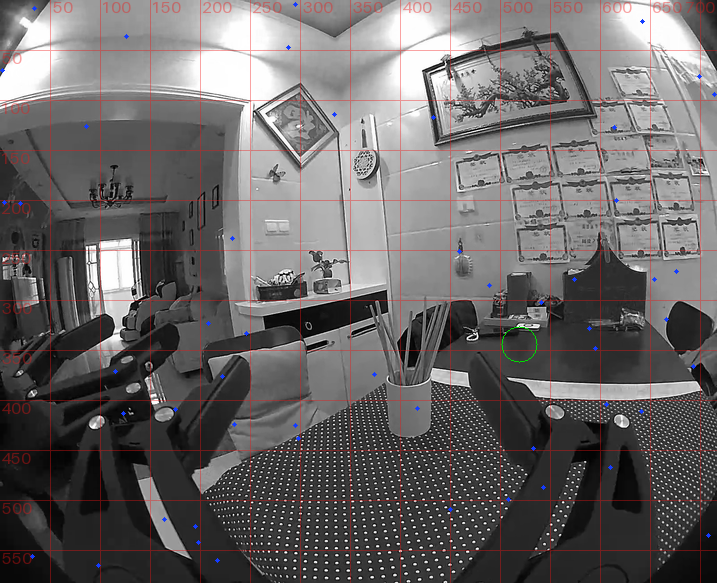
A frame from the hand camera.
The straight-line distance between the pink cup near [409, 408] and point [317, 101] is 2.14 metres.
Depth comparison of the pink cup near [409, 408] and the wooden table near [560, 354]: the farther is the wooden table.
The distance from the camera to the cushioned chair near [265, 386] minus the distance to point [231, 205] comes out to -0.57 metres.
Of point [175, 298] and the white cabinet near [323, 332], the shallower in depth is the white cabinet near [323, 332].
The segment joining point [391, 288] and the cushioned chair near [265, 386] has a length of 1.12 metres.
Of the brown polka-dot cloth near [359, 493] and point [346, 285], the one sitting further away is point [346, 285].
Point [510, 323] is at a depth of 1.05 metres.
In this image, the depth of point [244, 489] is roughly 0.30 metres.
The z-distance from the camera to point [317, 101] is 1.82 metres.
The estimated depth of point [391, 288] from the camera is 1.83 metres.
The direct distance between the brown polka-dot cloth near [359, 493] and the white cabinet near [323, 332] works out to 1.14 metres.
